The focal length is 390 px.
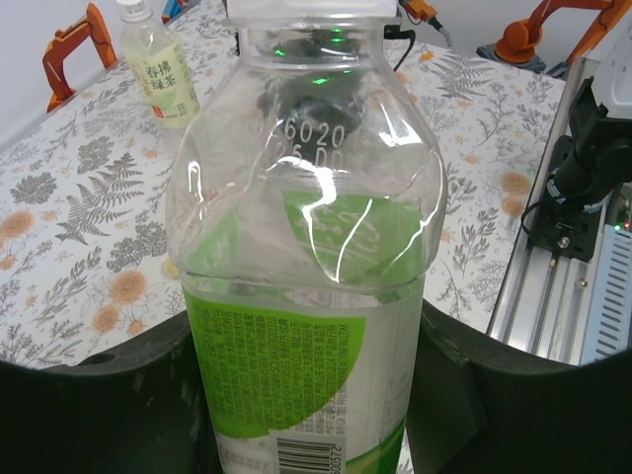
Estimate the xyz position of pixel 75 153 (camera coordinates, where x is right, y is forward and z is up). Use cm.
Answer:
(-35.0, 56.6, 12.5)

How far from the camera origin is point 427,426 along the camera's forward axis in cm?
9.2

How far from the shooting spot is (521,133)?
563mm

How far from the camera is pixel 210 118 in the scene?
0.080 m

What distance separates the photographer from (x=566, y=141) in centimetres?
53.9

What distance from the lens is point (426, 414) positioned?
92 mm

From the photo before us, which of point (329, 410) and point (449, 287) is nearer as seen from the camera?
point (329, 410)

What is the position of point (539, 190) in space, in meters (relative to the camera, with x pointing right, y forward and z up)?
(0.301, 0.508, 0.063)

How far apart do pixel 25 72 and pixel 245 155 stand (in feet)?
2.356

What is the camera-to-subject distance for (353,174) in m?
0.073

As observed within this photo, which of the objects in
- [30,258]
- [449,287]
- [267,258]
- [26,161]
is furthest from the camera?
[26,161]

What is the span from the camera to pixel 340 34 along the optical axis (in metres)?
0.074

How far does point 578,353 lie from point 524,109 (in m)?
0.376

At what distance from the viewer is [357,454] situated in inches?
3.48

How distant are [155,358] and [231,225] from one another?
0.028 m

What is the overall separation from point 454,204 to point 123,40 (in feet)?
1.403

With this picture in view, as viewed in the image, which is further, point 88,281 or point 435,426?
point 88,281
